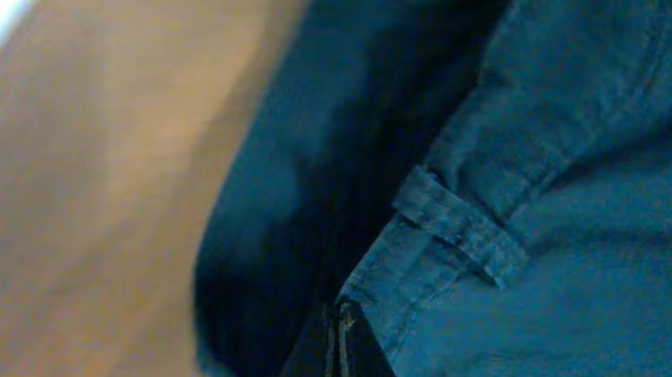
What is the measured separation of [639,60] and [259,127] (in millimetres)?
176

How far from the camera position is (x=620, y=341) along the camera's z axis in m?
0.184

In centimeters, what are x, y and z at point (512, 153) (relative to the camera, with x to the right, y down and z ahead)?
(8.2, -1.6, 17.6)

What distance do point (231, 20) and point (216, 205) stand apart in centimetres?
8.2

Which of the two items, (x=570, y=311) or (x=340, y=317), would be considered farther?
(x=570, y=311)

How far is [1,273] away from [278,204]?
0.507ft

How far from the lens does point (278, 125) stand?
0.170 metres

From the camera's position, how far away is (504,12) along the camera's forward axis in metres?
0.165

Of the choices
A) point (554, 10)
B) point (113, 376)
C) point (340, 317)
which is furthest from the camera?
point (113, 376)

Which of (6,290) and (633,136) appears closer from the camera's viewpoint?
(633,136)

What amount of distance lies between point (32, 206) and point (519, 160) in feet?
0.788

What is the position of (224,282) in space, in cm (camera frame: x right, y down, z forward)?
(-5.2, 4.3, 17.8)

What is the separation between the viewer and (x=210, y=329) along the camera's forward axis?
7.10 inches

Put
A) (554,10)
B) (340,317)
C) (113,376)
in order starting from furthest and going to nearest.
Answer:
(113,376)
(554,10)
(340,317)

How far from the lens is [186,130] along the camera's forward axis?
0.574ft

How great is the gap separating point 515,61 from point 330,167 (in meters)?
0.096

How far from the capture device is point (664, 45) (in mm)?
169

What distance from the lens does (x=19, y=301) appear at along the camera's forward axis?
198mm

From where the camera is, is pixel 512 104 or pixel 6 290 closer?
pixel 512 104

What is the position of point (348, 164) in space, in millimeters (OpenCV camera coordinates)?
(6, -11, 177)

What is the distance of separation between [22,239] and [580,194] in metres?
0.278

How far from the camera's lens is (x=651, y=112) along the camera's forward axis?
0.574 feet

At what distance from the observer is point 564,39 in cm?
17.0
